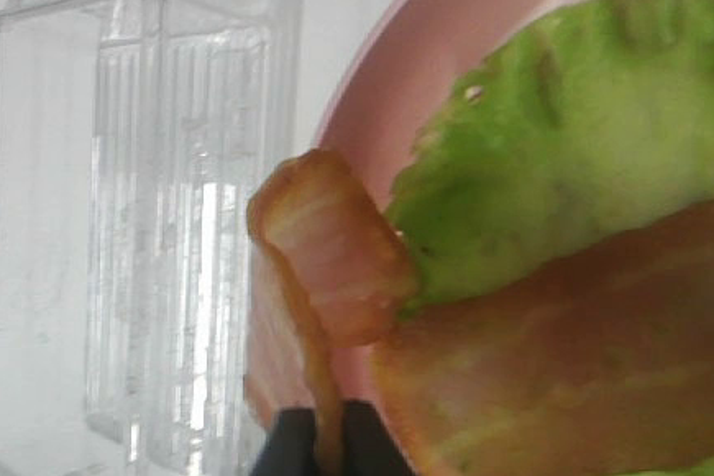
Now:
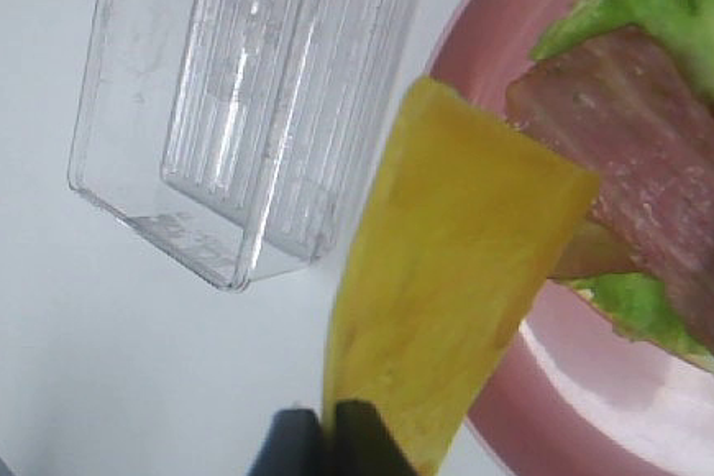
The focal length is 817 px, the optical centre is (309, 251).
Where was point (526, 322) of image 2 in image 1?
out of view
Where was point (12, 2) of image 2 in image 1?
out of view
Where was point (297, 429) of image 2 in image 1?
on the gripper
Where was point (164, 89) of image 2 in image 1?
[71, 321]
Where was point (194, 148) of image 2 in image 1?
[106, 382]
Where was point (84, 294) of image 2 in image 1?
out of view
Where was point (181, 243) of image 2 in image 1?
out of view
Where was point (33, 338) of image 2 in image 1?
out of view
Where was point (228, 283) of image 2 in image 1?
out of view
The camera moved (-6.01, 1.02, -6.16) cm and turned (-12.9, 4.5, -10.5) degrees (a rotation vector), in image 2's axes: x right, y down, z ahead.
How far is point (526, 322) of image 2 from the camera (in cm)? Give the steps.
Match in image 1: out of view, so can't triangulate
Depth by eye ≈ 28.2 cm
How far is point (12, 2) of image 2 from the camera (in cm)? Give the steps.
Match in image 1: out of view, so can't triangulate
Depth by eye ≈ 53.3 cm
